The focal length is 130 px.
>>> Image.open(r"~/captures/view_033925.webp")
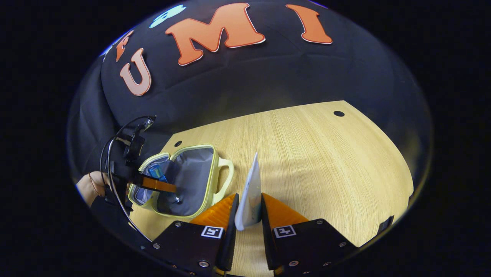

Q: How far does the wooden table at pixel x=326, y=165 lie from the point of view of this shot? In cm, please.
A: 30.3 cm
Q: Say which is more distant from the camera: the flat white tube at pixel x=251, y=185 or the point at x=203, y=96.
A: the point at x=203, y=96
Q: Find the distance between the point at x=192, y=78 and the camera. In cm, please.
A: 44.4 cm
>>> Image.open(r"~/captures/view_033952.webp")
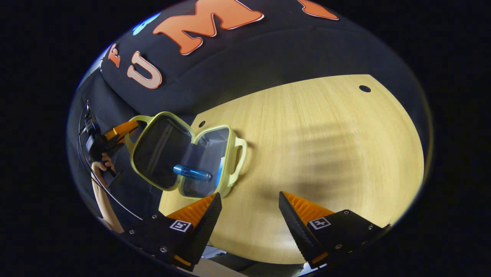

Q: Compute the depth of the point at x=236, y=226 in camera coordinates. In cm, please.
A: 28.0 cm
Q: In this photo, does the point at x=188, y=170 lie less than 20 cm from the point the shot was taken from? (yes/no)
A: no
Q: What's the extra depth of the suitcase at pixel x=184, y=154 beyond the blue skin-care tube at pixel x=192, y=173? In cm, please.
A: 6.2 cm
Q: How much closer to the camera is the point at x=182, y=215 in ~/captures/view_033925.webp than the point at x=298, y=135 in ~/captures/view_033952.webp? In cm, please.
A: 10.3 cm
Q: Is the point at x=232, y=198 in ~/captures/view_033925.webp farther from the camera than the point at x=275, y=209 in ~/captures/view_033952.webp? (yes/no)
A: no
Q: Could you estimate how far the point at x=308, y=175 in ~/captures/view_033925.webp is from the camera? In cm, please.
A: 30.2 cm
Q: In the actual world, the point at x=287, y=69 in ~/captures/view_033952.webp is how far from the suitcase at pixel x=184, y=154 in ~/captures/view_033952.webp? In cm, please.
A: 60.1 cm
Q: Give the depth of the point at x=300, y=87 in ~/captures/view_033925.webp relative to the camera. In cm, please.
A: 48.7 cm
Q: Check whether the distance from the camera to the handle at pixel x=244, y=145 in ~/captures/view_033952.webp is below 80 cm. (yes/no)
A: yes
